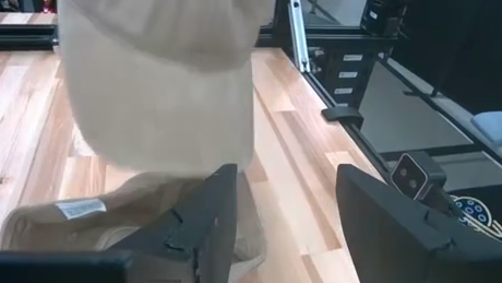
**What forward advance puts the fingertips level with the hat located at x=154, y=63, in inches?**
About 4.3 inches

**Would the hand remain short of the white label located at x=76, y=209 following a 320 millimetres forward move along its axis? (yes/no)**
No

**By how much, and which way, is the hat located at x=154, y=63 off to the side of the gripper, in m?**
0.071 metres to the left

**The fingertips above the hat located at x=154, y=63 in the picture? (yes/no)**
No

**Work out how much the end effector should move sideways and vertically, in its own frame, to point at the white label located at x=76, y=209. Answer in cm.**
14.9 centimetres to the left and 10.0 centimetres down

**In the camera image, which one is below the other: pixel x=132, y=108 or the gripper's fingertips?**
The gripper's fingertips

